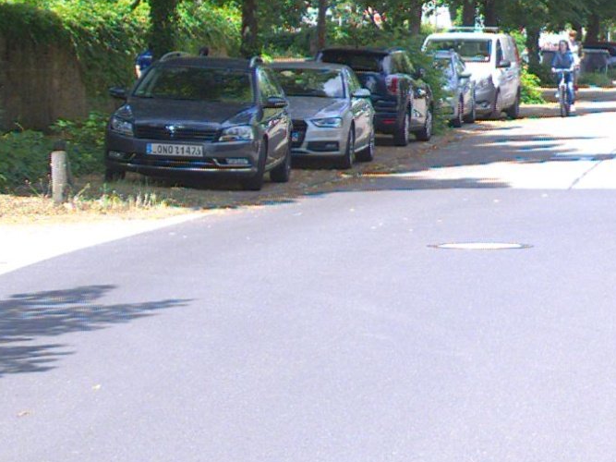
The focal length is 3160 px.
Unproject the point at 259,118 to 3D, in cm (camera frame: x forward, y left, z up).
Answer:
(3511, 55, 123)

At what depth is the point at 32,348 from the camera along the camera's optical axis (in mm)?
16909

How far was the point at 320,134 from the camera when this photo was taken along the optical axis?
42.2 meters

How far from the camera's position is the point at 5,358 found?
16102mm

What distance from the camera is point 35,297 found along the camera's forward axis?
19.9 m

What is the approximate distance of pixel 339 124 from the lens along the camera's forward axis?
42452 millimetres

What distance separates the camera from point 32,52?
49853 mm

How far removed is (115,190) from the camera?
3218cm

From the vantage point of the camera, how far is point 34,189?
32.0m

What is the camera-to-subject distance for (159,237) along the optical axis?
2567 cm
